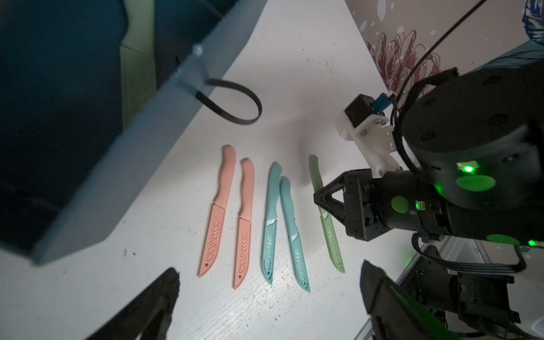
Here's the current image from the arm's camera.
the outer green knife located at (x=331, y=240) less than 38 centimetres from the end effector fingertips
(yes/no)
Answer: yes
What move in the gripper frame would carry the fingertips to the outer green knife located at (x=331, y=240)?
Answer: 8.2 centimetres to the right, 11.1 centimetres down and 12.5 centimetres forward
